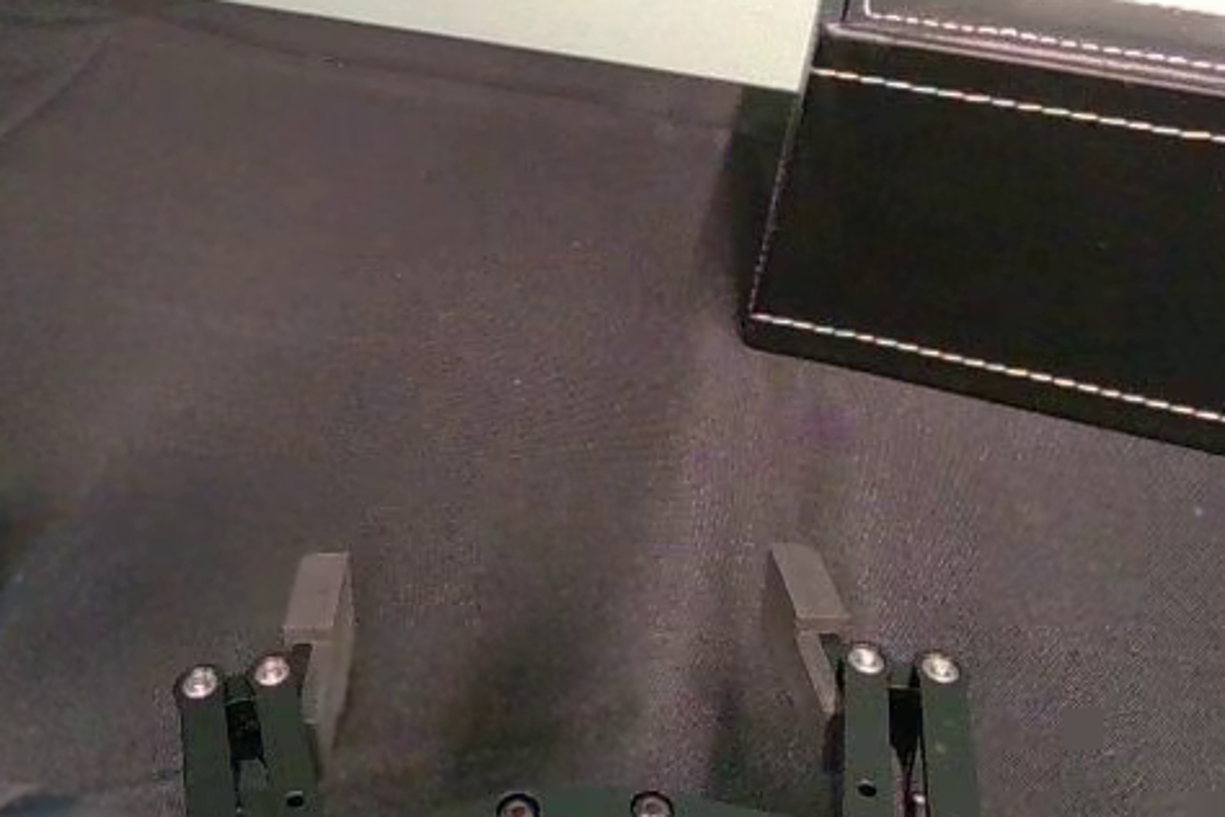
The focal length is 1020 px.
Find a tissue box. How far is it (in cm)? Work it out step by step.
Pixel: (1042, 200)
Opposite edges: (1024, 404), (1116, 3)
Size in pixels = √((1116 - 1024)² + (404 - 3)²) = 411 px
Physical size ≈ 10.0 cm
Distance = focal length × physical size / size in pixels = 1020 × 10.0 / 411 = 24.8 cm
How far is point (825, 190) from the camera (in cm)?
24.3
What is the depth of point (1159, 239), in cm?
22.4
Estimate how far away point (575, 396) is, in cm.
26.4
